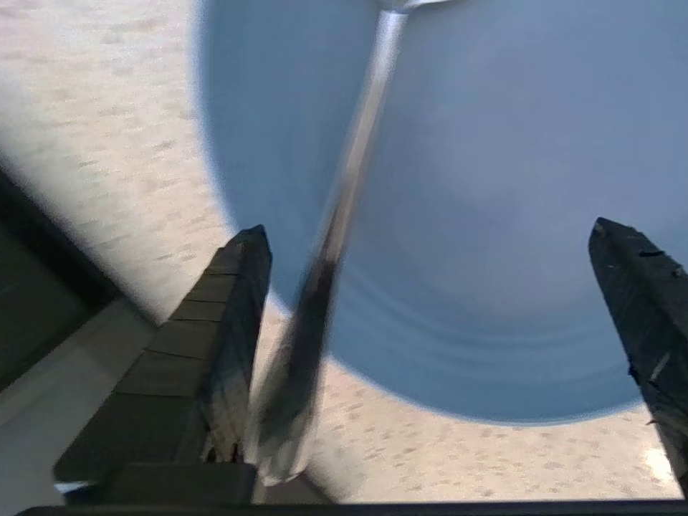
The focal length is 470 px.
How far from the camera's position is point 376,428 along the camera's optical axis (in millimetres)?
182

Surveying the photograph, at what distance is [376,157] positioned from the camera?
6.15 inches

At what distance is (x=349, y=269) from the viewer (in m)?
0.16

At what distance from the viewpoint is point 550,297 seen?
0.559 ft

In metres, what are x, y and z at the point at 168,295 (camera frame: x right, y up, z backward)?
(-0.062, -0.013, -0.169)

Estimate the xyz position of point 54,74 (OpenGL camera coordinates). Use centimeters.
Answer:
(-8.9, 5.7, -15.1)

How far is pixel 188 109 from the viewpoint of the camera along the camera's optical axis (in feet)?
0.51

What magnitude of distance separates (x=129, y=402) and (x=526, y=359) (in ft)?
0.47

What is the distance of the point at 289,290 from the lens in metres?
0.15

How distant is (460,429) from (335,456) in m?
0.05

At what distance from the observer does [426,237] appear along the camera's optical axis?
0.539 feet

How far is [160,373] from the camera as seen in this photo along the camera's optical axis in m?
0.08

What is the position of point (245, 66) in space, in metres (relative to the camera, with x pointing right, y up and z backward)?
(-0.028, 0.055, -0.137)

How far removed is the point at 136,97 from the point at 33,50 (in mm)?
32

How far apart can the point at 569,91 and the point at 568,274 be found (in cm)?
6.6

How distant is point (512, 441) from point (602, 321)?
0.06m

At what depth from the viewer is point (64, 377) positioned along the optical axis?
6.86 inches

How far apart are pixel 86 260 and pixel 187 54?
77mm
